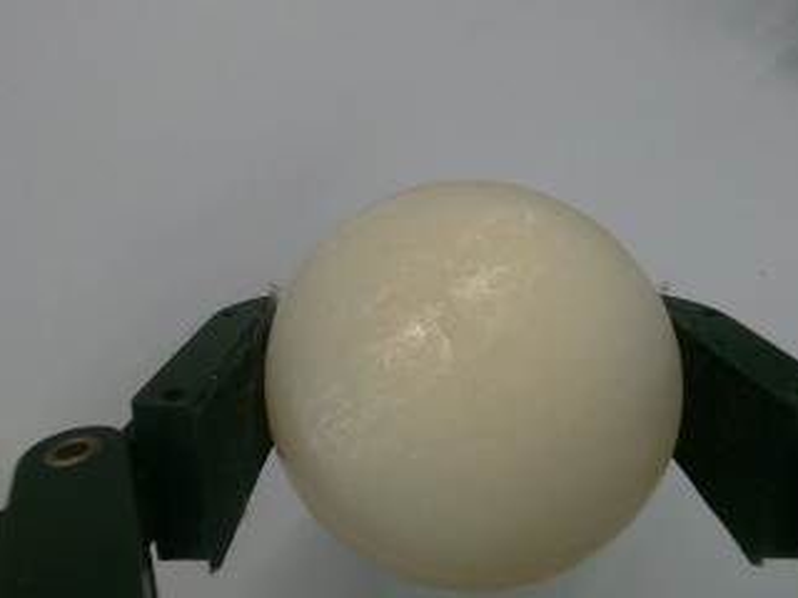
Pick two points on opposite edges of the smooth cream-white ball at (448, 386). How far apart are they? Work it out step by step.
Actual span ≈ 6.0 cm
Edge pixels: (268, 386), (679, 386)
Span in the image = 679 - 268 = 411 px
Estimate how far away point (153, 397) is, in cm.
6.7
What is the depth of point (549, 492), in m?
0.07
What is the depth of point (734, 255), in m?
0.19
